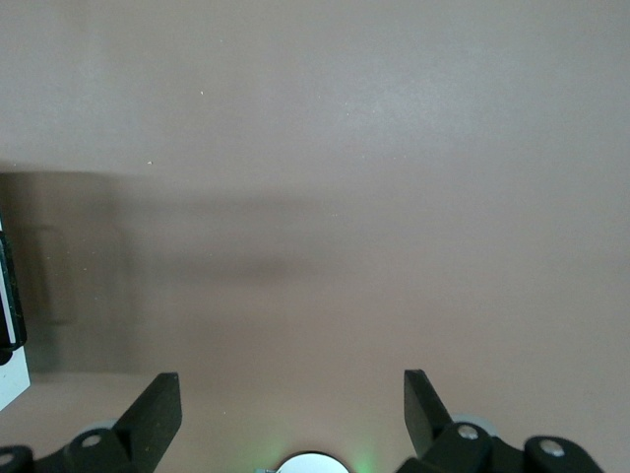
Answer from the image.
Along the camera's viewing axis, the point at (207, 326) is 66 cm out.
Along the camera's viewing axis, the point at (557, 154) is 56 cm out.
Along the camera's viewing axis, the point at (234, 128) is 58 cm out.
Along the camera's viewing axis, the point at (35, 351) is 69 cm out.
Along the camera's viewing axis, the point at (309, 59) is 55 cm out.
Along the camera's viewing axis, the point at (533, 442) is 10 cm out.
